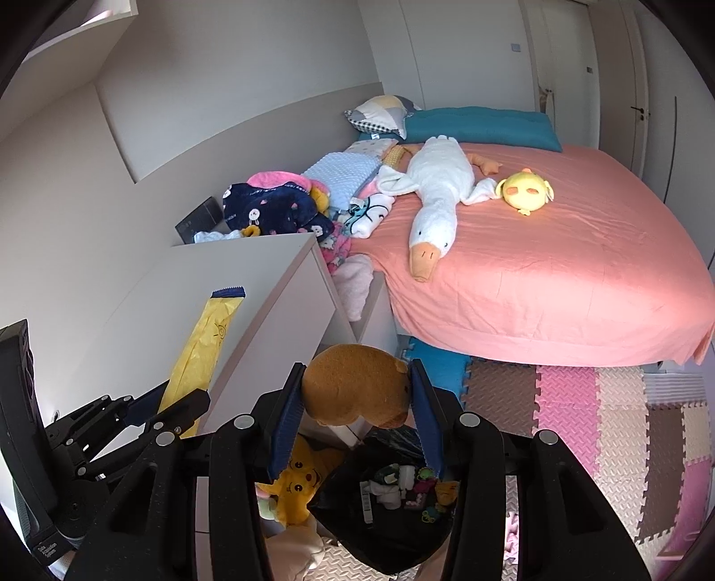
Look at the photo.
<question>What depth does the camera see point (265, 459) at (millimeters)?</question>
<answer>63 millimeters</answer>
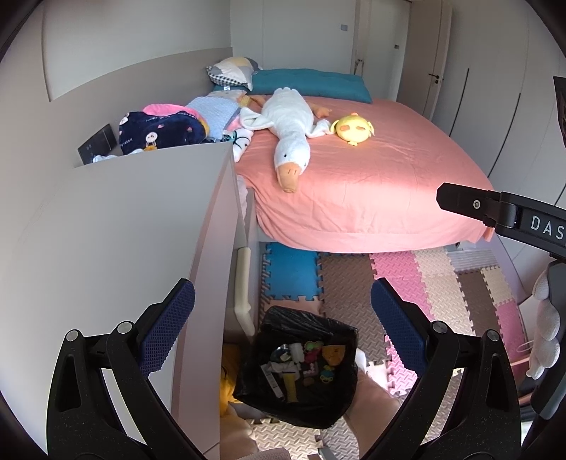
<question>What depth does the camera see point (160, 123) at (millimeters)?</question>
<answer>524 millimeters</answer>
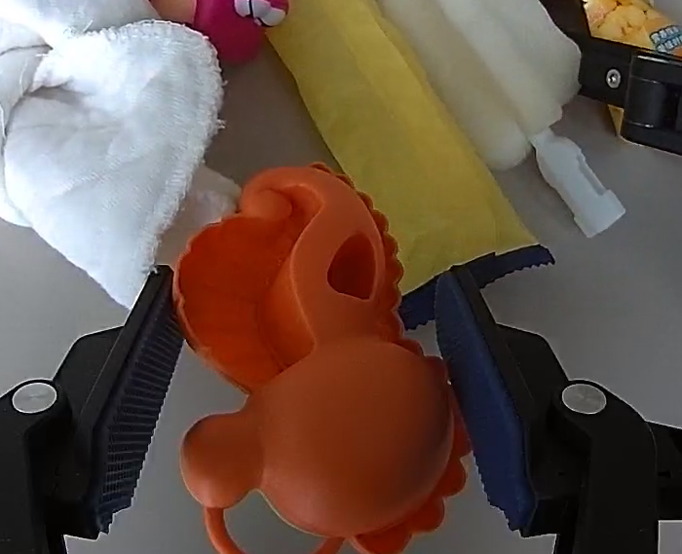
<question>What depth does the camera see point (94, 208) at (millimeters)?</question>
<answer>116 millimeters</answer>
